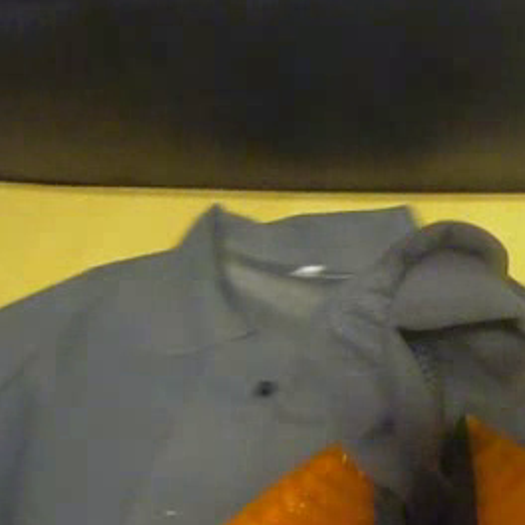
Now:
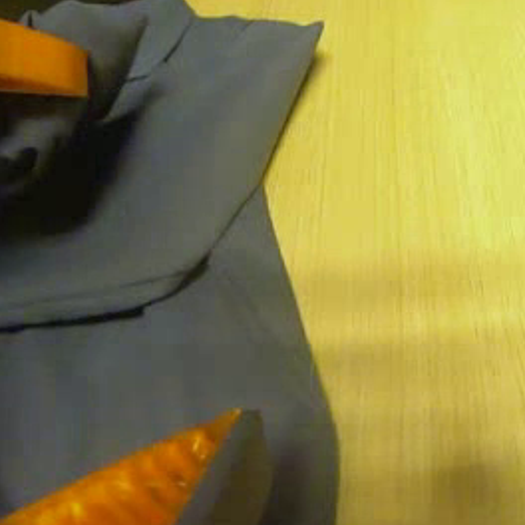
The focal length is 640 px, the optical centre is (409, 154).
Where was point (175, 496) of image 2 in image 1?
on the gripper
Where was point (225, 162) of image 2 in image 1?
out of view
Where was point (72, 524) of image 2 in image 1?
on the gripper
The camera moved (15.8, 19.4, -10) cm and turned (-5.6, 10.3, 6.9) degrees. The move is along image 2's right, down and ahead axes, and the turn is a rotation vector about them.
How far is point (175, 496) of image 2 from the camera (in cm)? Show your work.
Match in image 1: it moves with the camera, so can't triangulate
Depth by eye ≈ 10.3 cm
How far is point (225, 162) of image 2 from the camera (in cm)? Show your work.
Match in image 1: out of view, so can't triangulate
Depth by eye ≈ 38.9 cm
